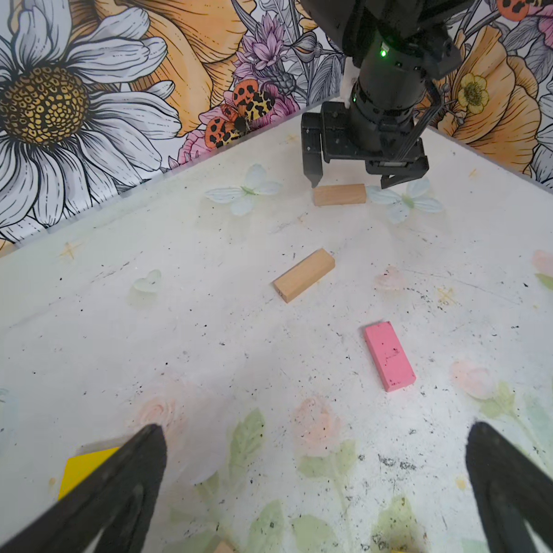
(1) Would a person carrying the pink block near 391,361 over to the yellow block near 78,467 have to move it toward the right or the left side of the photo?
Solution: left
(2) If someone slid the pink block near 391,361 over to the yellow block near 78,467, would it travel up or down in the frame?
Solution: down
